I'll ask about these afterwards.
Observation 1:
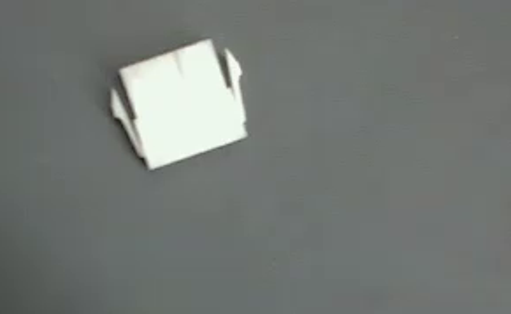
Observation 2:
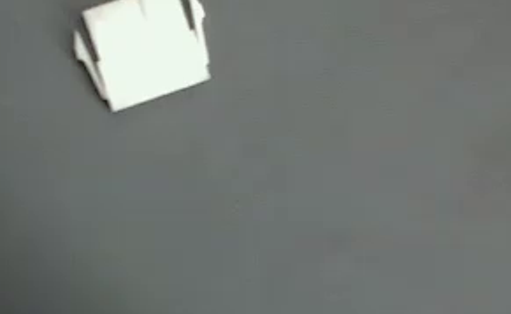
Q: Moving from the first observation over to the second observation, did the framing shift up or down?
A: down
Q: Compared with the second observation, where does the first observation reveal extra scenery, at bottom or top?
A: top
